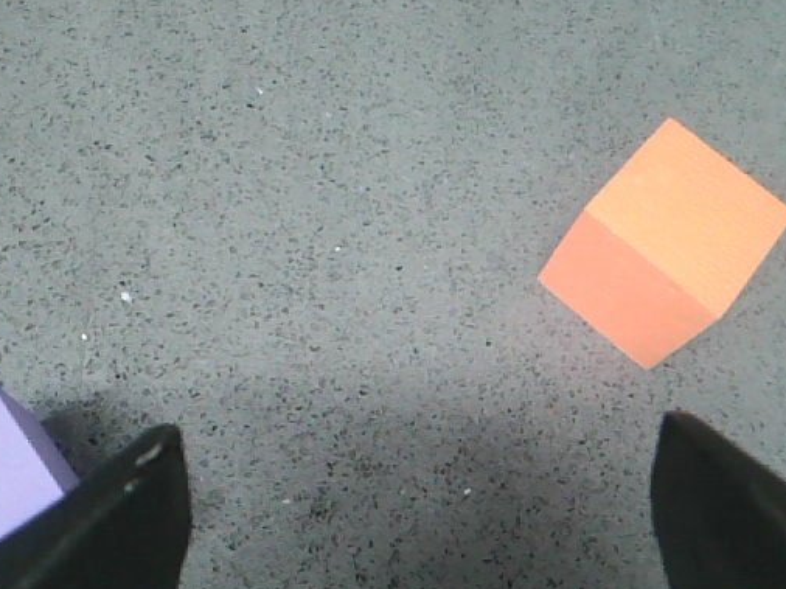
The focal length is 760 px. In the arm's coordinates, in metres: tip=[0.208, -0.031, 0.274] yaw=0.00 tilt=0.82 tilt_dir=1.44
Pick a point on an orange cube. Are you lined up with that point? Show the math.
Orange cube: pixel (667, 246)
Where the gripper would land if lowered straight down: (376, 573)
Error right in the picture ≈ 0.100 m
Error up in the picture ≈ 0.103 m
Picture right, in the arm's axes = (cos(yaw), sin(yaw)) = (cos(0.00), sin(0.00)) = (1.000, 0.000)
Picture up, in the arm's axes = (-sin(yaw), cos(yaw)) = (0.000, 1.000)
Move = error right · picture right + error up · picture up = 0.100 · (1.000, 0.000) + 0.103 · (0.000, 1.000) = (0.100, 0.103) m
Target = tip + move = (0.208, -0.031) + (0.100, 0.103) = (0.308, 0.072) m
Distance to move = √(0.100² + 0.103²) = 0.144 m
Lined up (within 0.02 m)? 0.144 ≥ 0.02, so no
